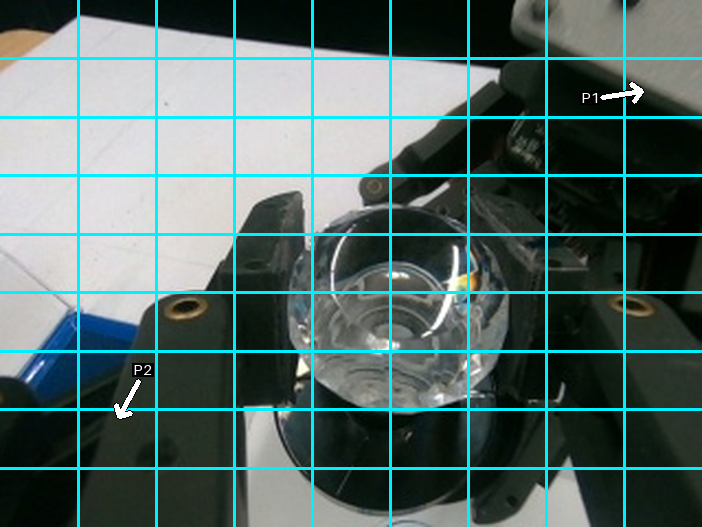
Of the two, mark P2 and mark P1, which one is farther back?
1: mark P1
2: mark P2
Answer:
1
